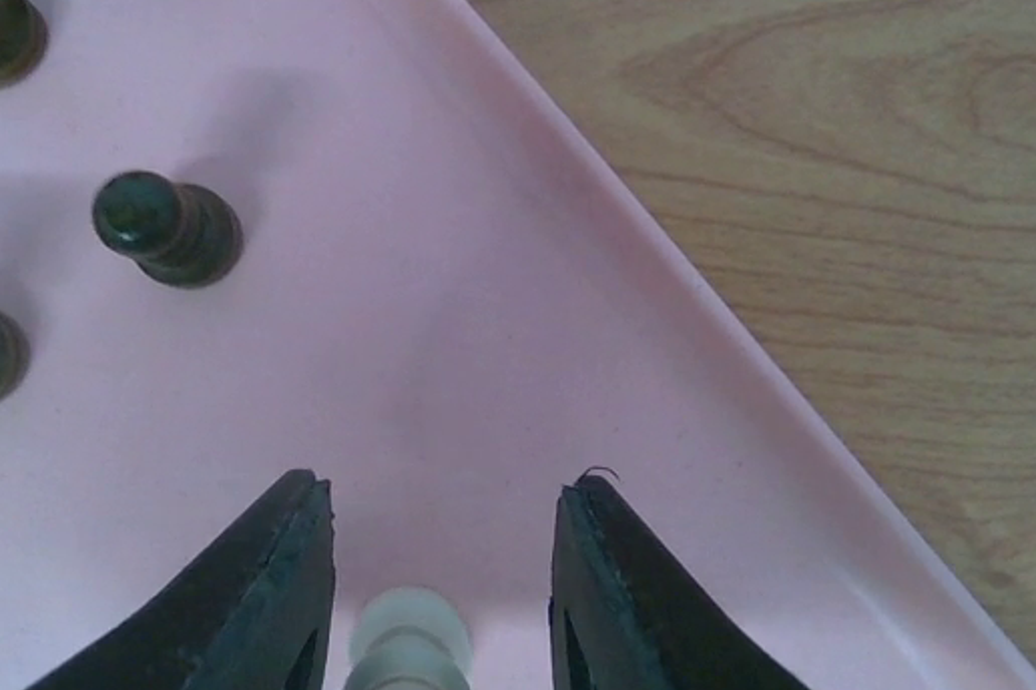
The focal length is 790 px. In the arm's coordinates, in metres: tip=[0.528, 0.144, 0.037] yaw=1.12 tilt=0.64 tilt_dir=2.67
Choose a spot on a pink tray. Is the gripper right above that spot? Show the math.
Pink tray: at (452, 323)
Going straight down, the gripper lands at: (449, 496)
Gap right in the image ≈ 0.000 m
Gap up in the image ≈ 0.025 m
Image right, in the arm's axes = (cos(yaw), sin(yaw)) = (cos(1.12), sin(1.12)) = (0.436, 0.900)
Image up, in the arm's axes = (-sin(yaw), cos(yaw)) = (-0.900, 0.436)
Move = gap right * image right + gap up * image up = 0.000 * (0.436, 0.900) + 0.025 * (-0.900, 0.436) = (-0.023, 0.011) m
Target = tip + move = (0.528, 0.144) + (-0.023, 0.011) = (0.505, 0.155) m
Distance to move = sqrt((-0.023)^2 + 0.011^2) = 0.025 m
Lined up (within 0.02 m)? 0.025 >= 0.02, so no
